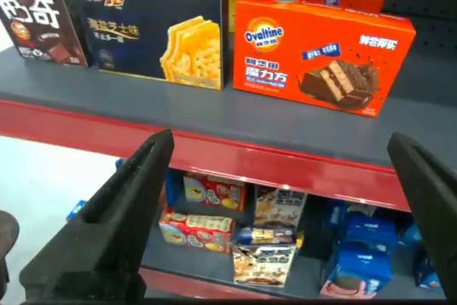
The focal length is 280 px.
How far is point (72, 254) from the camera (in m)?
0.068
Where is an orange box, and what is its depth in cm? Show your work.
Position in the image: (320, 54)
Edge pixels: (234, 46), (399, 68)
Size in the image = √((399 − 234)² + (68 − 46)²) = 166 px
Actual size ≈ 16.8 cm
Depth = focal length × actual size / size in the image = 280 × 16.8 / 166 = 28.3 cm
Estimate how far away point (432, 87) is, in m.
0.394
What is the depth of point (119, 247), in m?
0.078
